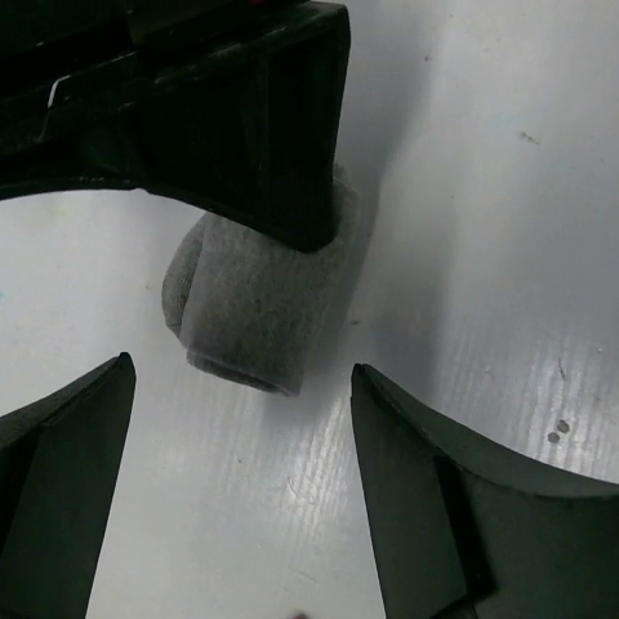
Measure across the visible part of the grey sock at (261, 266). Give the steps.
Actual size ≈ 6.1 cm
Endpoints: (184, 239), (333, 292)
Size in the image = √((333 − 184)² + (292 − 239)²) = 158 px
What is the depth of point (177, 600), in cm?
23.5
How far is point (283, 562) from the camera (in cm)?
21.8
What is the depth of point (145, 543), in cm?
24.0
